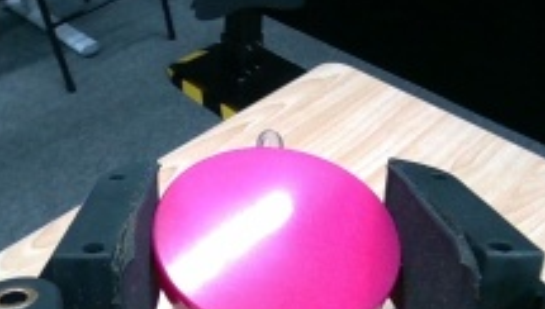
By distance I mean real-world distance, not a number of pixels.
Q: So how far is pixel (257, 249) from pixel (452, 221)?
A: Straight line: 0.030 meters.
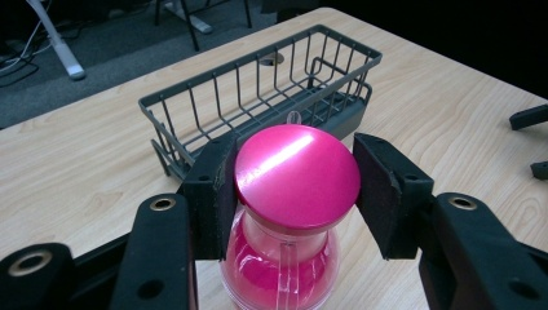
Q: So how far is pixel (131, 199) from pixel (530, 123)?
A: Straight line: 0.493 meters.
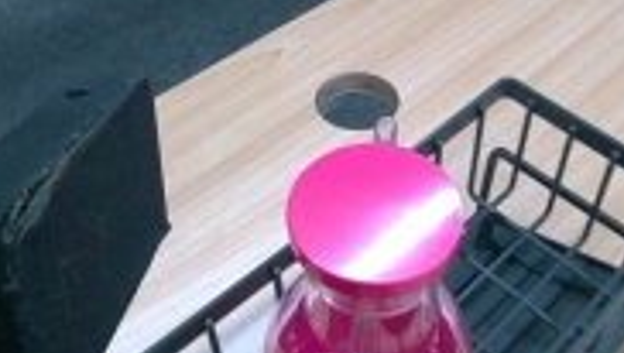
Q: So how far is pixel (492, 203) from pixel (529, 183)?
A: Straight line: 0.080 meters.
